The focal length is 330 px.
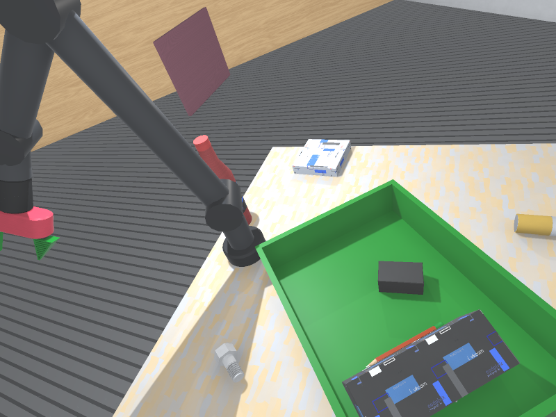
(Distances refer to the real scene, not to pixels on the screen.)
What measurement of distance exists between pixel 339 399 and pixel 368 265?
9.11 inches

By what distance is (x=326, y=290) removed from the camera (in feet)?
1.94

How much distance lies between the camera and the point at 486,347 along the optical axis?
1.297 ft

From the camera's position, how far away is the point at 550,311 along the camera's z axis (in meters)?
0.41

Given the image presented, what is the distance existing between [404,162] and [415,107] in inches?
66.39

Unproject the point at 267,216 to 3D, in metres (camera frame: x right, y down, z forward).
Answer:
(-0.025, 0.019, 0.778)

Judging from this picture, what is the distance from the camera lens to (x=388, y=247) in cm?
62.4

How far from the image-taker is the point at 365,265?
0.61 metres

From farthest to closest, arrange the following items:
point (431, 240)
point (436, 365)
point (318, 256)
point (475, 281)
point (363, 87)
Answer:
point (363, 87) → point (318, 256) → point (431, 240) → point (475, 281) → point (436, 365)

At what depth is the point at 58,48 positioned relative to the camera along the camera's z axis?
401 millimetres

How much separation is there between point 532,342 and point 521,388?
69mm

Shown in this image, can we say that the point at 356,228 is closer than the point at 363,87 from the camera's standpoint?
Yes

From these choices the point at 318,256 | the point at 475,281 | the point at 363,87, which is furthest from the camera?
the point at 363,87

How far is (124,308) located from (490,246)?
63.10 inches

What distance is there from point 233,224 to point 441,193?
17.10 inches

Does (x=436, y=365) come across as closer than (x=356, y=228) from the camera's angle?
Yes

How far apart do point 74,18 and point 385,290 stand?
582 millimetres

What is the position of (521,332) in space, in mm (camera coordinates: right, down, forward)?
(342, 174, 465)

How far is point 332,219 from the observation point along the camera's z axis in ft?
2.09

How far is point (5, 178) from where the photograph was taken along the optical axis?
556 mm

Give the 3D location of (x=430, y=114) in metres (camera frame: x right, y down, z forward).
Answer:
(0.987, -0.609, 2.141)

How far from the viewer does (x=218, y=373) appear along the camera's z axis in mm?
539

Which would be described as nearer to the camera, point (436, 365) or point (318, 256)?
point (436, 365)
